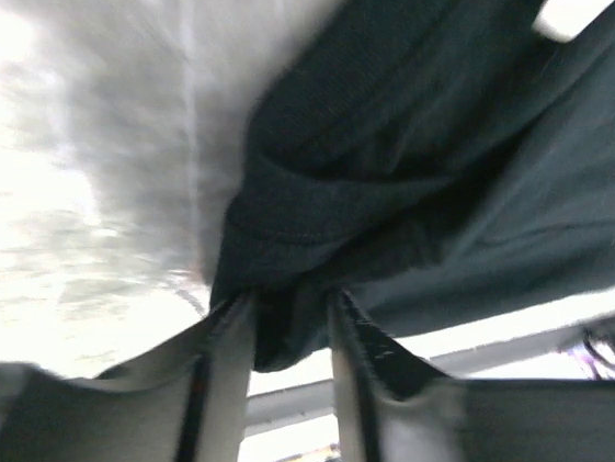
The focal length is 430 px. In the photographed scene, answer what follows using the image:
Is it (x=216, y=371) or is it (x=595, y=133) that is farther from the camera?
(x=595, y=133)

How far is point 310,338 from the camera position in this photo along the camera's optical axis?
151 mm

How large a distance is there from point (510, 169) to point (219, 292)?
0.092 meters

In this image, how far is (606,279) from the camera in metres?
0.209

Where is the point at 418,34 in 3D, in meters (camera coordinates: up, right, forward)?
(0.037, 0.021, 0.081)

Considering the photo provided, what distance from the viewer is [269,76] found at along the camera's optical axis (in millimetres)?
83

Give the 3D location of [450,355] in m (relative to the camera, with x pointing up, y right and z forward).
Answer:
(-0.106, 0.121, 0.361)

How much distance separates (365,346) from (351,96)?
0.170ft

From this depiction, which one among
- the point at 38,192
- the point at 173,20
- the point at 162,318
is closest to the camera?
the point at 173,20

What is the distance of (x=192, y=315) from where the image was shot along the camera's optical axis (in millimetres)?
157

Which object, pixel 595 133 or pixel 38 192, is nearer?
pixel 38 192

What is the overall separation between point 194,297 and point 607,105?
0.135 meters

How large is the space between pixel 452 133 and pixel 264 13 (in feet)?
0.189

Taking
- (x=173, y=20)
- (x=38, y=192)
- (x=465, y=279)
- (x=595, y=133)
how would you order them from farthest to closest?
(x=465, y=279)
(x=595, y=133)
(x=38, y=192)
(x=173, y=20)

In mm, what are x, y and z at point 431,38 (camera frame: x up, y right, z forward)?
(37, 24, 82)

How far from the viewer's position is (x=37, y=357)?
148 millimetres

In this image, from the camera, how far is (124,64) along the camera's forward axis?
72mm

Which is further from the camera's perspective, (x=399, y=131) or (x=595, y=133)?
(x=595, y=133)

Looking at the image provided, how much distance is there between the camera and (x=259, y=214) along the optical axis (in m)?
0.108

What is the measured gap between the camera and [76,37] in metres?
0.067

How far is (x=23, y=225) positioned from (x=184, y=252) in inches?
1.58

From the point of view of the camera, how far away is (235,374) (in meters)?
0.096

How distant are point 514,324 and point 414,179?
11.02 inches
